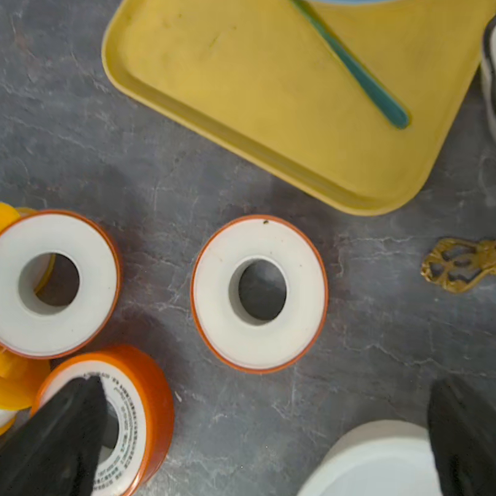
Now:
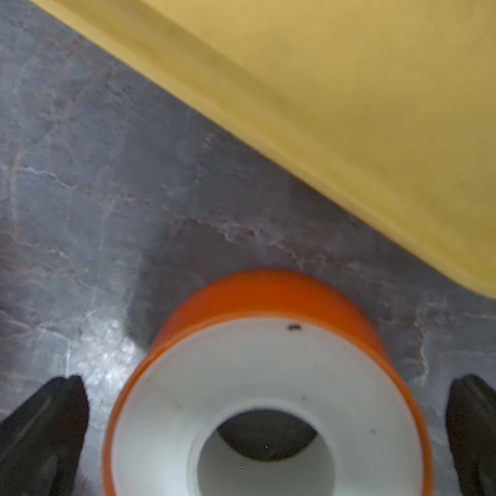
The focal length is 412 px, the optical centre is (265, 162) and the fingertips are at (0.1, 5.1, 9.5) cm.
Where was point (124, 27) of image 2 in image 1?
[203, 125]
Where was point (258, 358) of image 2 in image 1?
[251, 237]
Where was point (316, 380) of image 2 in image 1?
[275, 244]
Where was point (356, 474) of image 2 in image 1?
[295, 288]
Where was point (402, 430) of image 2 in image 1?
[313, 266]
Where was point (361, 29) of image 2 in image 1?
[295, 117]
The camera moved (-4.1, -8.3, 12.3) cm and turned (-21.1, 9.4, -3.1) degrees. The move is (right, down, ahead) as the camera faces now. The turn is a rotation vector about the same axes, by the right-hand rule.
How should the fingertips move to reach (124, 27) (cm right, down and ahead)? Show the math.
In image 1: (203, 125)
Lens distortion: small
Without the rotation = (203, 125) rotated by (21.1, -9.4, 3.1) degrees = (126, -53)
Parallax in y = -53 − 27 = -80 px
Pixels from centre = -53 − 162 = -215 px
Depth = (focal length × move down − pixels from centre × move ahead) / parallax = (412 × (-8.3) − (-215) × 12.3) / (-80) = (-3419.6 − (-2644.5)) / (-80) = -775.1 / (-80) = 9.7 cm
Right of the camera ≈ -3.3 cm
Down from the camera ≈ -3.0 cm
From the fingertips = (right, down, depth) − fingertips = (-3.3, -3.0, 9.7) − (0.1, 5.1, 9.5) = (-3.4, -8.1, 0.2) cm
Is that point where the fingertips would close? no
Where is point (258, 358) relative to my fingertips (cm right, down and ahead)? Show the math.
In image 1: (251, 237)
Lens distortion: small
Without the rotation = (251, 237) rotated by (21.1, -9.4, 3.1) degrees = (182, 80)
Parallax in y = 80 − 358 = -278 px
Pixels from centre = 80 − 162 = -82 px
Depth = (focal length × move down − pixels from centre × move ahead) / parallax = (412 × (-8.3) − (-82) × 12.3) / (-278) = (-3419.6 − (-1008.6)) / (-278) = -2411 / (-278) = 8.7 cm
Right of the camera ≈ -0.1 cm
Down from the camera ≈ 3.8 cm
From the fingertips = (right, down, depth) − fingertips = (-0.1, 3.8, 8.7) − (0.1, 5.1, 9.5) = (-0.2, -1.3, -0.8) cm
Is that point where the fingertips would close? maybe
